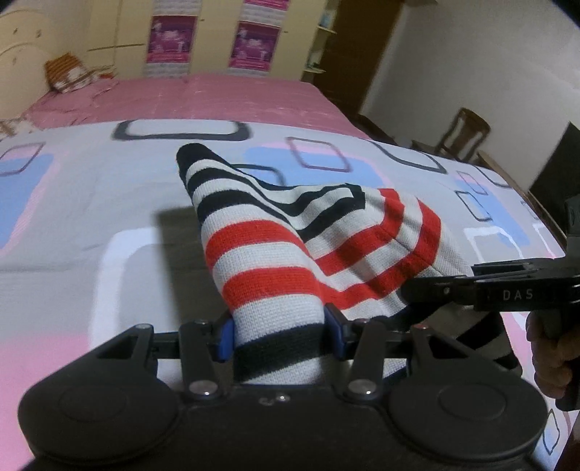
Q1. Taking the patterned bedspread near column 90, row 202 as the closer one, how much farther is pixel column 328, row 138?
Options: 39.5 inches | 6.4 inches | 11.8 inches | 21.6 inches
A1. 11.8 inches

Q2. Of the striped knit garment near column 290, row 246 and the pink blanket near column 225, row 97, which one is farther from the camera?
Options: the striped knit garment | the pink blanket
A2. the pink blanket

Q3. Between pixel column 393, row 433 and pixel column 141, row 71, what's closest to the camera?
Options: pixel column 141, row 71 | pixel column 393, row 433
A3. pixel column 393, row 433

Q4. Would you say pixel column 366, row 65 is behind pixel column 196, row 283, depth-wise, from the camera's view?
Options: No | Yes
A4. Yes

Q5. How far away does pixel column 387, row 87 sit from the point where this was shot?
Options: 116.6 inches | 56.5 inches
A5. 116.6 inches

Q6. Pixel column 185, row 72 — depth?
Options: 44.0 inches | 77.1 inches | 135.2 inches | 237.0 inches
A6. 77.1 inches

